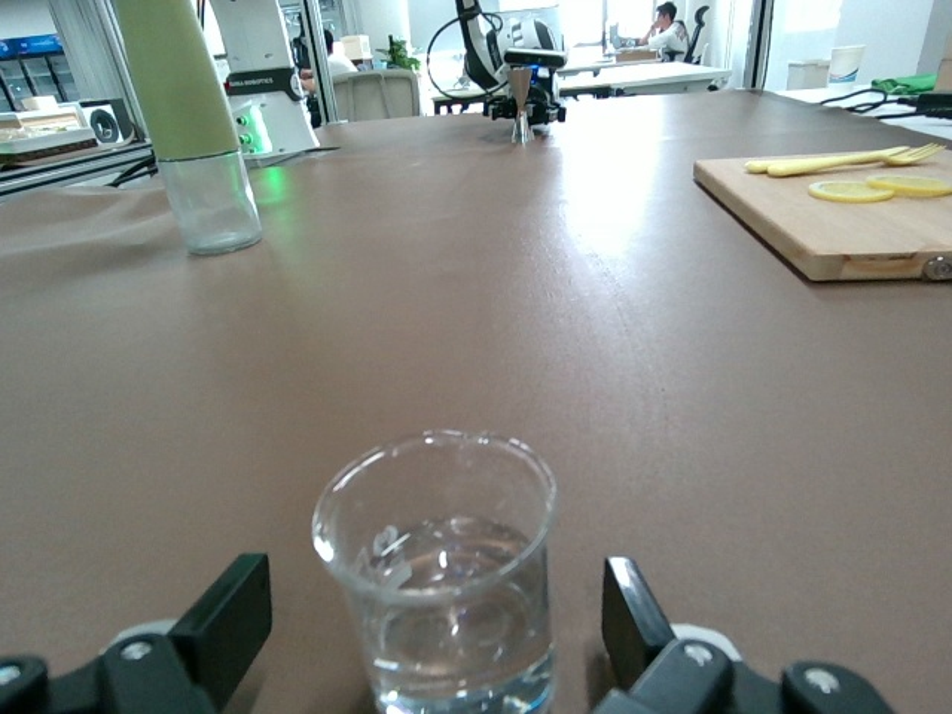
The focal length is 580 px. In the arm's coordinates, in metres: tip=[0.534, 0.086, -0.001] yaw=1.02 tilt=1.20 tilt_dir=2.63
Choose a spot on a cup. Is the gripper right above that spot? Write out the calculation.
Cup: at (432, 528)
Spot straight below the gripper: (443, 575)
Gap right in the picture ≈ -0.003 m
Gap up in the picture ≈ 0.017 m
Picture right, in the arm's axes = (cos(yaw), sin(yaw)) = (cos(1.02), sin(1.02)) = (0.523, 0.852)
Picture up, in the arm's axes = (-sin(yaw), cos(yaw)) = (-0.852, 0.523)
Move = gap right · picture right + gap up · picture up = -0.003 · (0.523, 0.852) + 0.017 · (-0.852, 0.523) = (-0.016, 0.006) m
Goal = tip + move = (0.534, 0.086) + (-0.016, 0.006) = (0.518, 0.092) m
Length of the move = √((-0.016)² + 0.006²) = 0.017 m
Lined up (within 0.02 m)? 0.017 < 0.02, so yes
